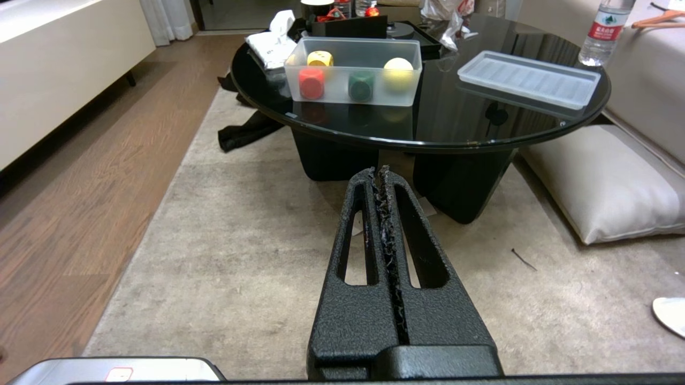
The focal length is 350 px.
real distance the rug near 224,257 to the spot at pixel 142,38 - 1425 millimetres.
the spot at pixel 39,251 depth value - 955 millimetres.
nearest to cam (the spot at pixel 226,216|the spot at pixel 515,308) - The spot at pixel 515,308.
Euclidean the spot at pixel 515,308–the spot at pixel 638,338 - 252 millimetres.
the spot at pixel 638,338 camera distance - 747 millimetres.
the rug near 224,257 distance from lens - 927 millimetres.
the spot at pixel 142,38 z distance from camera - 1752 millimetres.
